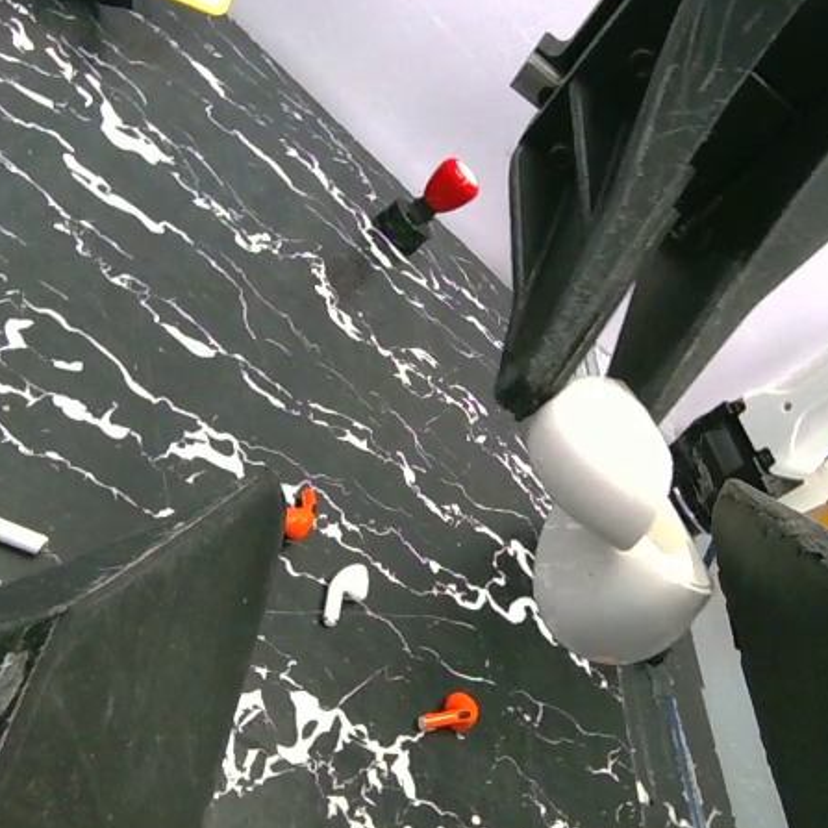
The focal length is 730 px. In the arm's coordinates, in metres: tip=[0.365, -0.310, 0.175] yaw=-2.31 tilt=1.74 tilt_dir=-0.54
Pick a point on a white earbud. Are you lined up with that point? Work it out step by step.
White earbud: at (352, 582)
Spot straight below the gripper: (492, 495)
Error right in the image: about 0.071 m (measured in the arm's xy plane; from this camera angle, the point appears left of the landing spot)
Error up in the image: about 0.111 m (measured in the arm's xy plane; from this camera angle, the point appears below the landing spot)
Image right, in the arm's axes = (cos(yaw), sin(yaw)) = (cos(-2.31), sin(-2.31)) = (-0.674, -0.739)
Image up, in the arm's axes = (-sin(yaw), cos(yaw)) = (0.739, -0.674)
Move = error right * image right + error up * image up = 0.071 * (-0.674, -0.739) + 0.111 * (0.739, -0.674) = (0.034, -0.127) m
Goal = tip + move = (0.365, -0.310) + (0.034, -0.127) = (0.399, -0.437) m
Length of the move = sqrt(0.034^2 + (-0.127)^2) = 0.131 m
Lined up (within 0.02 m)? 0.131 >= 0.02, so no
